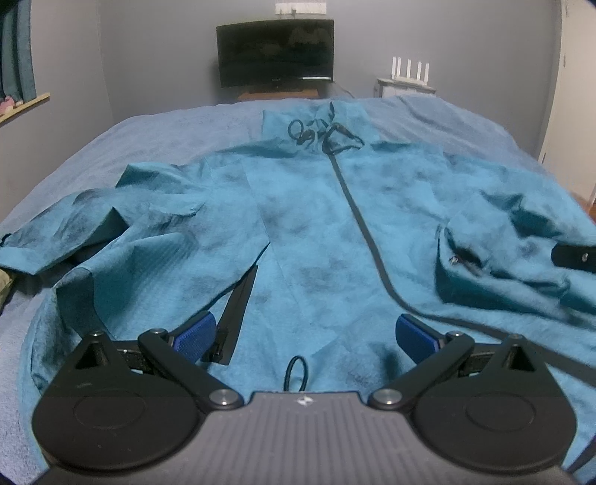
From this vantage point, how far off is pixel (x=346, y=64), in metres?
1.704 metres
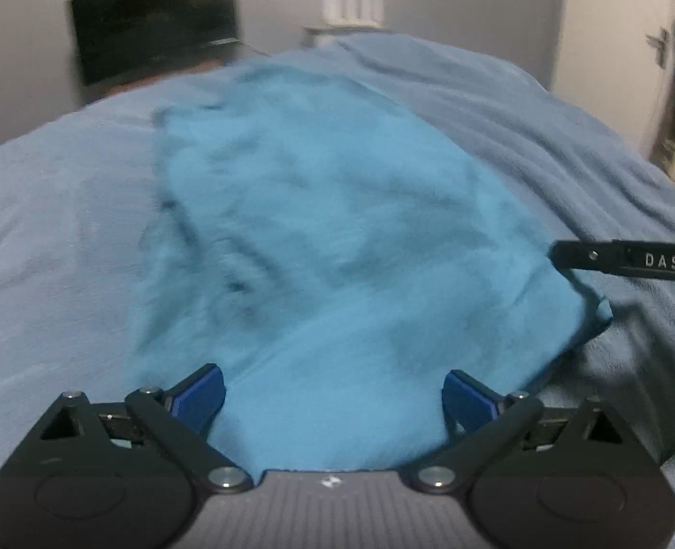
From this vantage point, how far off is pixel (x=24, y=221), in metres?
0.287 metres
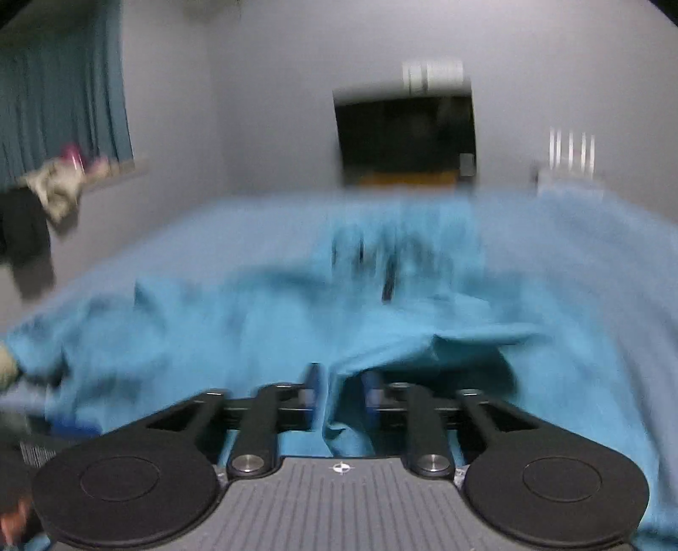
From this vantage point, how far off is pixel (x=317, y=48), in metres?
1.640 metres
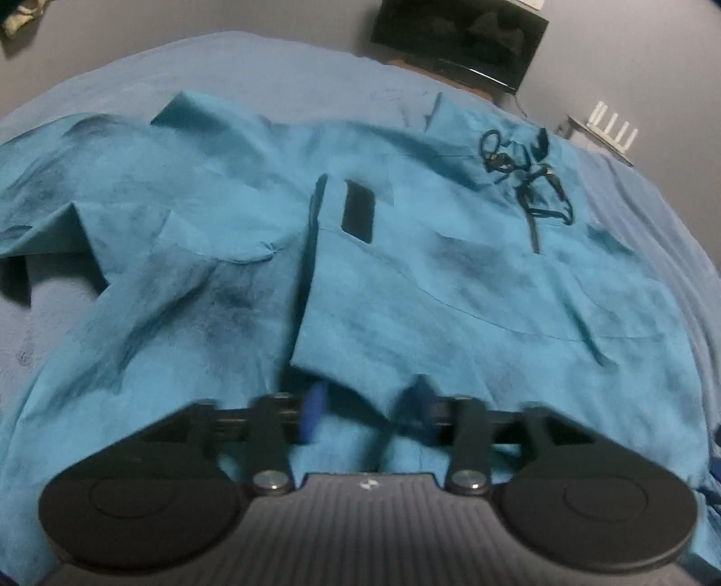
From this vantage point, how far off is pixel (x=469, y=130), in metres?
0.456 metres
